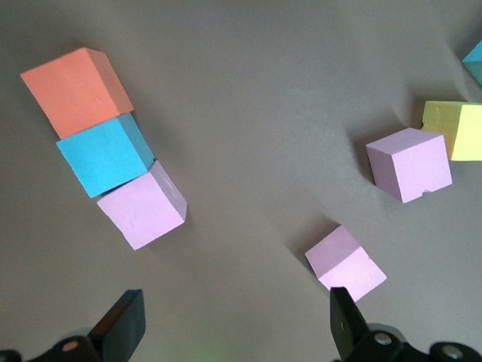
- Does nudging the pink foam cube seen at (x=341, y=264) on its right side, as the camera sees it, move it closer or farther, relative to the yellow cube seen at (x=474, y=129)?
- Farther.
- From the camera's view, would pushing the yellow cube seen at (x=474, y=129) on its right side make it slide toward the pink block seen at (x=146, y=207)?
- Yes.
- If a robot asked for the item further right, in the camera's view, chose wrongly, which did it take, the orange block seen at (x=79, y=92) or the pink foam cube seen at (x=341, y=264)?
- The orange block.
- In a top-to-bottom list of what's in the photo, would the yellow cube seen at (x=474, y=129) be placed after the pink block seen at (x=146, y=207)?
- No.
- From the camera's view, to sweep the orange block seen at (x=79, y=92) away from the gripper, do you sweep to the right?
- No.
